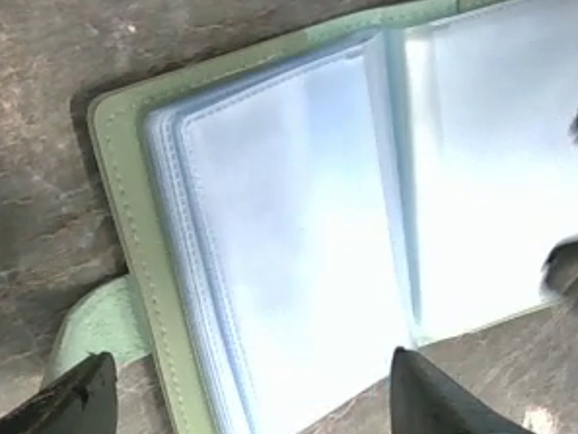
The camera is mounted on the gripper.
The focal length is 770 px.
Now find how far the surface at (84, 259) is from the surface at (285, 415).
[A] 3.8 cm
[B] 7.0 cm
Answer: [B] 7.0 cm
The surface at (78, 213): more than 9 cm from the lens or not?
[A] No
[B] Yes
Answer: [B] Yes
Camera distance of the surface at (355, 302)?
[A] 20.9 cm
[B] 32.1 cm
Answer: [A] 20.9 cm
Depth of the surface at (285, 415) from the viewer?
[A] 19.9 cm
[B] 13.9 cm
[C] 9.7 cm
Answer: [A] 19.9 cm
